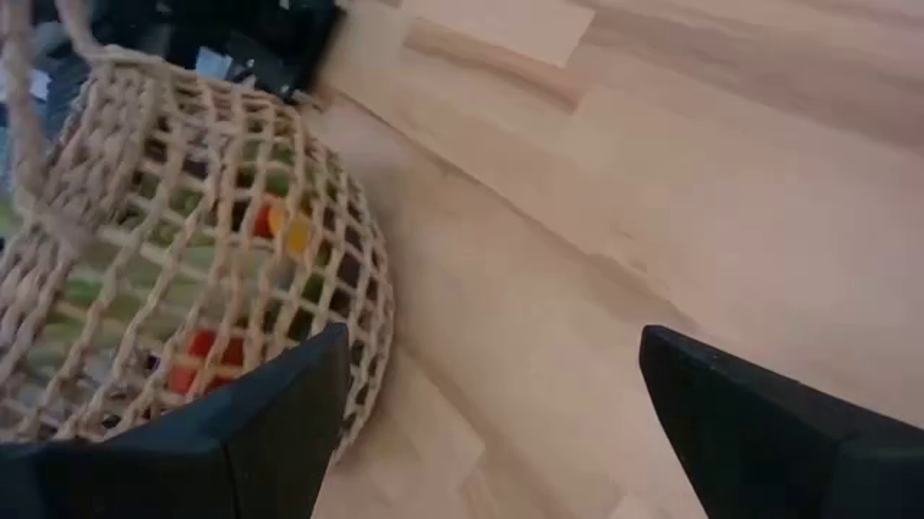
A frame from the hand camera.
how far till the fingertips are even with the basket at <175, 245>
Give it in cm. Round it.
Approximately 14cm.

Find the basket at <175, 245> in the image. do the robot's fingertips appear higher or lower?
Lower.

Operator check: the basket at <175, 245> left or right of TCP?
Left.

